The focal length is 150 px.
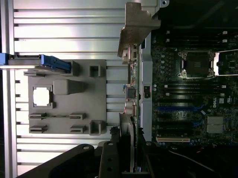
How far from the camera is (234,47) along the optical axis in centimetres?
37.9

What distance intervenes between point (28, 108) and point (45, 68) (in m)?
0.205

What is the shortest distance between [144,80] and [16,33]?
404 millimetres

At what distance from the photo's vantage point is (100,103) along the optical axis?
16.08 inches

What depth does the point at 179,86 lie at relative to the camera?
38.5 cm

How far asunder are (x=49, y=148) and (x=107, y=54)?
321 mm

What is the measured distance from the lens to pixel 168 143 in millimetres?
386

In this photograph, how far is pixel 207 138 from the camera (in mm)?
391

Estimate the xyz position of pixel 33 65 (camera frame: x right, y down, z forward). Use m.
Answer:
(-0.152, -0.045, 0.259)

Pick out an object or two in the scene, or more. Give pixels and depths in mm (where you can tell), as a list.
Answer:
- silver bracket (136, 27): 107 mm
- gpu (134, 85)

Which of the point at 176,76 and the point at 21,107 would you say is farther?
the point at 21,107

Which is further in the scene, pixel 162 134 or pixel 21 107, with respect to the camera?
pixel 21 107

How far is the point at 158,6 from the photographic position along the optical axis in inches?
9.29

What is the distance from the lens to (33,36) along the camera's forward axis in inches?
16.24

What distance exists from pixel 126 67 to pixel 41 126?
28.5 cm

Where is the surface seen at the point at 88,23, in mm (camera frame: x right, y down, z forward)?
(-84, -187, 404)

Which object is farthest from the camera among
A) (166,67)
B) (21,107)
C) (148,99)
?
(21,107)

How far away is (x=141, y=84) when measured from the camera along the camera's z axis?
24.3 centimetres
